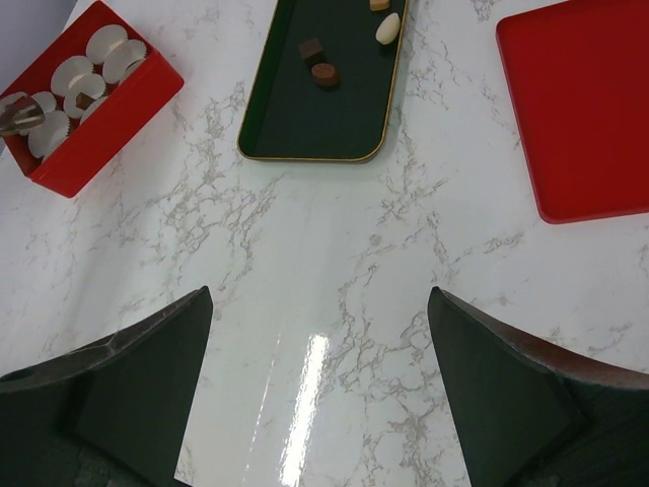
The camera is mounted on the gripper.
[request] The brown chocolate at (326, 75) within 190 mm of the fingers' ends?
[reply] no
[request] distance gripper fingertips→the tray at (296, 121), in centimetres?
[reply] Distance is 38.6 cm.
